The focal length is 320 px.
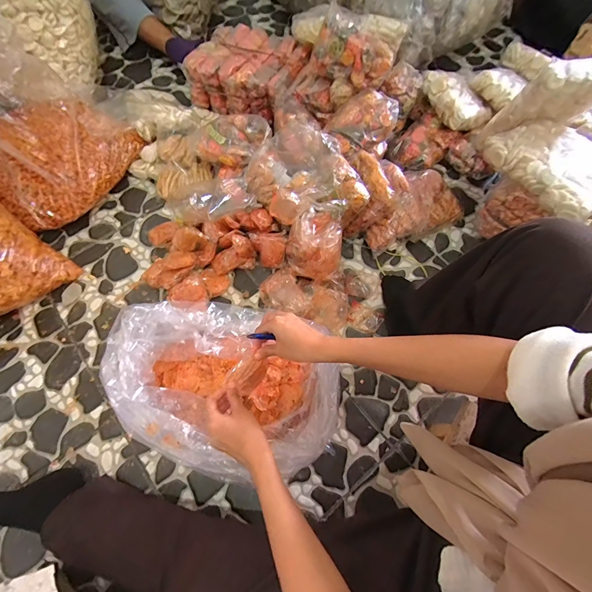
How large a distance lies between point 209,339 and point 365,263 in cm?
40.8

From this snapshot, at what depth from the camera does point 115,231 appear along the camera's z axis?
809mm

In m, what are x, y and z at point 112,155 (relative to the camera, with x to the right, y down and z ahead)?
(-0.451, -0.344, 0.797)

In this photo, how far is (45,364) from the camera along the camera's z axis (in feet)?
2.263

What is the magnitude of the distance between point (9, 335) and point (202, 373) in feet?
1.519

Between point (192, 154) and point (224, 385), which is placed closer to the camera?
point (224, 385)

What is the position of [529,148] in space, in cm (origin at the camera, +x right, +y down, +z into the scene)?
(42.2, -26.7, 58.8)

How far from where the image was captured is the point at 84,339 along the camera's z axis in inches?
28.01

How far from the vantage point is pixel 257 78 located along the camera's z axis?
820 mm

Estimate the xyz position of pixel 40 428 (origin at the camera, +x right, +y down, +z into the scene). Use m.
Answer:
(-0.509, 0.263, 0.646)

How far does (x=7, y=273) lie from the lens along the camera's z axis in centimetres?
65.2

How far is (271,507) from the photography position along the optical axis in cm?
34.6

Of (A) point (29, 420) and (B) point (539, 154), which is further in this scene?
(A) point (29, 420)

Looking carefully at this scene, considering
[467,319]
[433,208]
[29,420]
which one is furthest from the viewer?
[433,208]

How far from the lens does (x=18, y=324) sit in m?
0.716

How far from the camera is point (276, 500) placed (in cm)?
35.0

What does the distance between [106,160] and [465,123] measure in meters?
0.873

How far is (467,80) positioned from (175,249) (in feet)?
2.671

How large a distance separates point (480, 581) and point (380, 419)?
0.331m

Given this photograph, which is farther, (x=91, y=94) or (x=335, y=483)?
(x=91, y=94)

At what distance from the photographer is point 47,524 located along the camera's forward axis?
49.4cm

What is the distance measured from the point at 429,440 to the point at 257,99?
0.856m

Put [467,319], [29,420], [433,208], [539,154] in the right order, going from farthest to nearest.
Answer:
1. [433,208]
2. [29,420]
3. [539,154]
4. [467,319]
